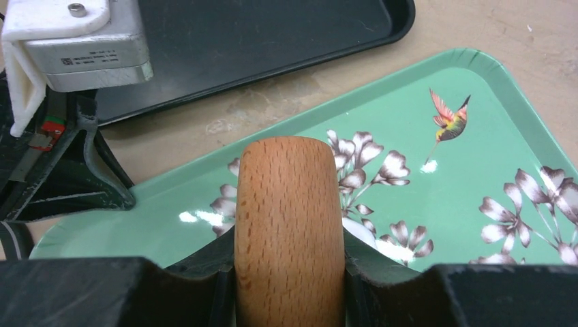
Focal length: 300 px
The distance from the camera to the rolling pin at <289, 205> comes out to 88 mm.
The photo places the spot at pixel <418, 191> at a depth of 261 mm.
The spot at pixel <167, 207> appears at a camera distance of 256 mm.
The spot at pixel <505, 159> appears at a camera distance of 269 mm.
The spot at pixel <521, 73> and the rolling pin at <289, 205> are 324 mm apart.
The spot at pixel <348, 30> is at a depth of 298 mm.
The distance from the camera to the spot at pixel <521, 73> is 292 mm.
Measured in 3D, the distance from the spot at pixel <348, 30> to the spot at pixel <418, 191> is 174 mm.
